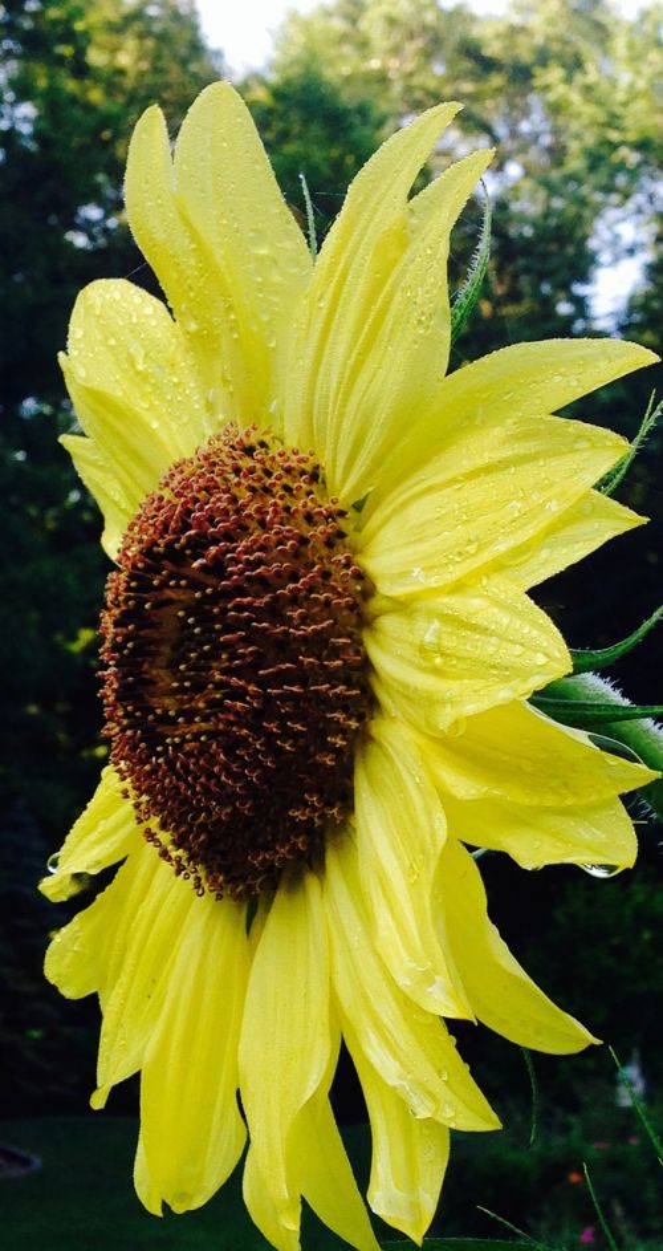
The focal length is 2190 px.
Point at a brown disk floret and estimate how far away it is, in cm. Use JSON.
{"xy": [236, 662], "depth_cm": 50.0}
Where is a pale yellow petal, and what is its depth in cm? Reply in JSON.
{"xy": [285, 1032], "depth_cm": 47.1}
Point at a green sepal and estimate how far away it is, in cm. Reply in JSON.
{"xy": [472, 277], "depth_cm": 44.3}
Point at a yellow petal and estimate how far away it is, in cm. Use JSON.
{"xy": [354, 289], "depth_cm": 46.5}
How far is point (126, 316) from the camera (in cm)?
53.8
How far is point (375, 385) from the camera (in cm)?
46.5
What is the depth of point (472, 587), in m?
0.432
